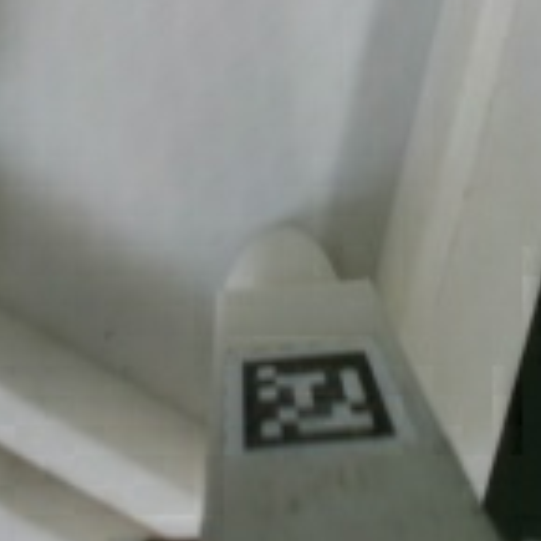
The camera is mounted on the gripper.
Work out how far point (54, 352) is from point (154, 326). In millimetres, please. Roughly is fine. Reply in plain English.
Around 24 mm.
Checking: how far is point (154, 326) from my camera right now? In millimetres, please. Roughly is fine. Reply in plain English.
Estimated at 150 mm.
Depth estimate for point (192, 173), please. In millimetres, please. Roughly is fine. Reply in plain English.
It's about 147 mm away.
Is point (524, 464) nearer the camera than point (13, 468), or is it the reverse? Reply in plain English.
Looks like point (13, 468).
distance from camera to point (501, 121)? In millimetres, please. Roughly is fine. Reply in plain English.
It's about 124 mm away.
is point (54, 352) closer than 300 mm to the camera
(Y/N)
Y.
